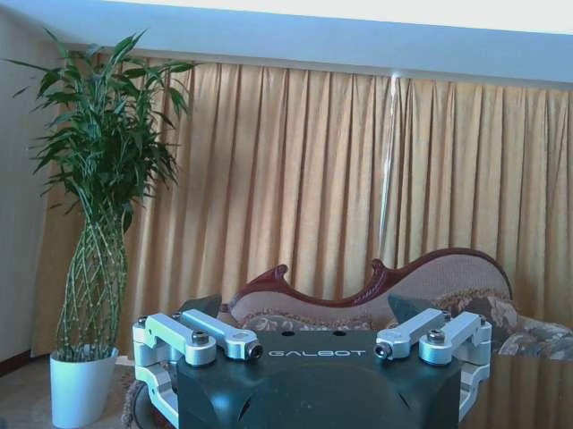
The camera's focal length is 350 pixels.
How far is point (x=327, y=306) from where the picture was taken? The depth is 2020 millimetres.
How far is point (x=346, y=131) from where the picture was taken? The depth is 2665 millimetres.
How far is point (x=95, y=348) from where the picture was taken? The depth is 1920 millimetres.
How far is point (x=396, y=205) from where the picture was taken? The depth is 2635 millimetres.
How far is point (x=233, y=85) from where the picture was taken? The depth is 2684 millimetres.
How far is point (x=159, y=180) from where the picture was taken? The depth is 2649 millimetres.
